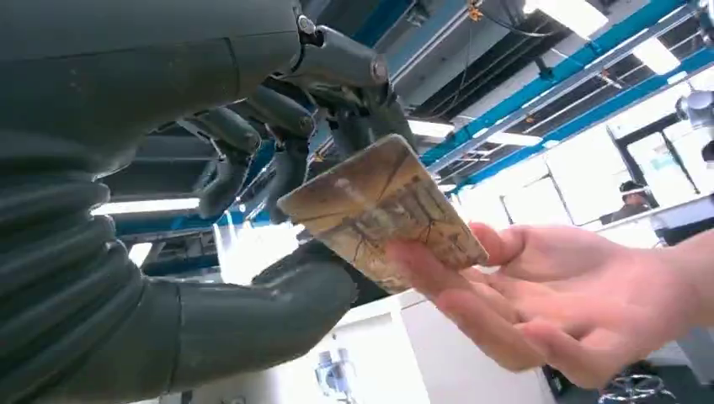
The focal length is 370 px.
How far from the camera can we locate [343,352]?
774 mm

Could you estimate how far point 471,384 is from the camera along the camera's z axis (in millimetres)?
416

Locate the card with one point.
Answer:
(383, 211)
